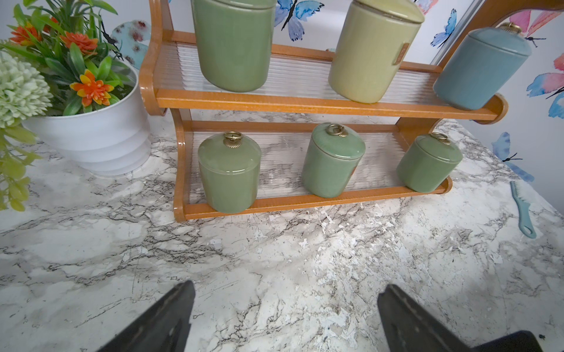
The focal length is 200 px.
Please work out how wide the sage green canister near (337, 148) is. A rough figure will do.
72 mm.
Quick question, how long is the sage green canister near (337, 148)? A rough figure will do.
105 mm.
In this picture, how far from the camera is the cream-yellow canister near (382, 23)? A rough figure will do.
190 mm.
